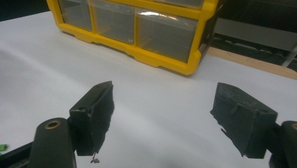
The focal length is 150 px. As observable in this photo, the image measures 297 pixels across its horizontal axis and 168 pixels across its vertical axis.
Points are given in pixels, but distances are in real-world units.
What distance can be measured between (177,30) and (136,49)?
3.92 inches

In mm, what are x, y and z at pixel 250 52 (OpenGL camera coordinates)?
(1118, 339, -1654)

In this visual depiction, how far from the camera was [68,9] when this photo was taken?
0.381 metres

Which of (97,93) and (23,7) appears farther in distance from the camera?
(23,7)

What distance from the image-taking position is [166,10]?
0.248 metres

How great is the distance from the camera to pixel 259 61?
0.403 metres

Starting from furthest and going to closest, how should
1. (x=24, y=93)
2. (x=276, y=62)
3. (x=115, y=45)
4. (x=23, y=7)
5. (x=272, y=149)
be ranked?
(x=276, y=62) → (x=23, y=7) → (x=115, y=45) → (x=24, y=93) → (x=272, y=149)

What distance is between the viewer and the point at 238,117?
77 millimetres

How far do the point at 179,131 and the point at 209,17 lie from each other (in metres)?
0.167

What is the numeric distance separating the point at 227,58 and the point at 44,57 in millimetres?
433

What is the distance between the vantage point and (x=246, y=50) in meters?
1.700

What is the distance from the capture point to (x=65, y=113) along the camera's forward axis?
0.217 meters

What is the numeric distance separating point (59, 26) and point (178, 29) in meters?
0.339

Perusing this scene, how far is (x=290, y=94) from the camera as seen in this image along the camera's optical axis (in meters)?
0.271

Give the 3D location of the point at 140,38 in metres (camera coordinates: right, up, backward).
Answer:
(-0.016, 0.093, -0.315)

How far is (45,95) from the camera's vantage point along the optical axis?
0.242 meters

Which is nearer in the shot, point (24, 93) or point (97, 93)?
point (97, 93)
